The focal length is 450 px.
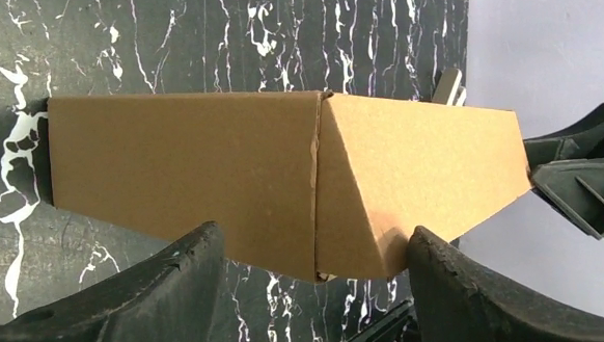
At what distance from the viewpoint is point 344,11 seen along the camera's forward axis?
0.47 meters

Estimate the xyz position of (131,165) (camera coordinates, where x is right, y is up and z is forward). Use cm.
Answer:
(-7.4, 0.2, 19.7)

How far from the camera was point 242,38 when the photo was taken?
0.36 meters

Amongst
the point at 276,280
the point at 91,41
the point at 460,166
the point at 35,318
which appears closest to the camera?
the point at 35,318

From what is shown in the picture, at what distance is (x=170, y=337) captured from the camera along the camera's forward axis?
3.62 inches

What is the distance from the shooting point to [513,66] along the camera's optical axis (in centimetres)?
77.7

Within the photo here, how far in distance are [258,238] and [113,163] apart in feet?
0.30

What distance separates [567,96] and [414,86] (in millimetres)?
307

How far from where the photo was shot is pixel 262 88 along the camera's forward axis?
380mm

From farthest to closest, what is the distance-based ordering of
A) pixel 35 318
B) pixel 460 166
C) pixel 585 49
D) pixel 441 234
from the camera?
pixel 585 49 > pixel 460 166 > pixel 441 234 > pixel 35 318

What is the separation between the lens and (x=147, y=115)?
187 mm

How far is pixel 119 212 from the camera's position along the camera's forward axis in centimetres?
20.7

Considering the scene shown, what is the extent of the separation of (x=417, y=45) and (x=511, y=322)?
1.984 ft

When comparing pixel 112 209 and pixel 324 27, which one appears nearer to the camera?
pixel 112 209

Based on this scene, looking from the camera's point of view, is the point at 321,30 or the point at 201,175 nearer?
the point at 201,175

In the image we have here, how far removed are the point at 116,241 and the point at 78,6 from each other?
0.462 ft

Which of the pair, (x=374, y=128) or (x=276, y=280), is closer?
(x=374, y=128)

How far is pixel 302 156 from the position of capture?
0.14 meters

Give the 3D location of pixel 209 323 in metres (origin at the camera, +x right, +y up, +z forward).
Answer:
(-0.026, -0.042, 0.125)

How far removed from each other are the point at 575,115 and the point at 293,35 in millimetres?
563

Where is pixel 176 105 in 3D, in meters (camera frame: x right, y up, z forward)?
(-0.048, 0.025, 0.175)

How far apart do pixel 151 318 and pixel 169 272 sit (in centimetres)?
1.4

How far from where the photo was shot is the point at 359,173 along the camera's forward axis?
0.13m
